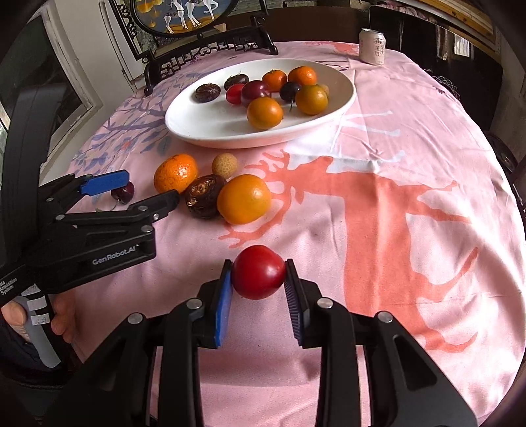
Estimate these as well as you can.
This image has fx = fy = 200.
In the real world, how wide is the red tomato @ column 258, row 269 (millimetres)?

28 mm

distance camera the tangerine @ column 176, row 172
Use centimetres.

16 cm

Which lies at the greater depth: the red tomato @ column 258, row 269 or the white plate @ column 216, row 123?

The white plate

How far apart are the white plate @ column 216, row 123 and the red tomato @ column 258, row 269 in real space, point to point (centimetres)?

21 cm

